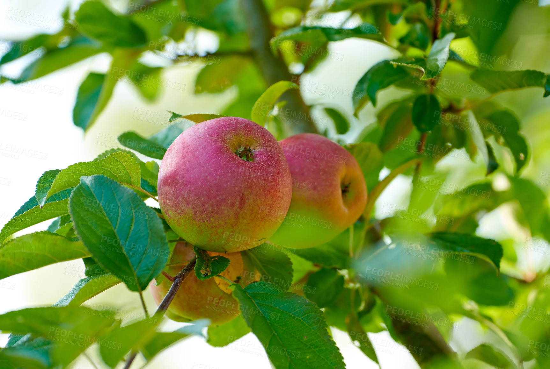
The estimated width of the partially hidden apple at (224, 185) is 7.5 cm.
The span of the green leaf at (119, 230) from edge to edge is 3.9 cm.
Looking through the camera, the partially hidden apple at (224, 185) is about 32.8 cm away.
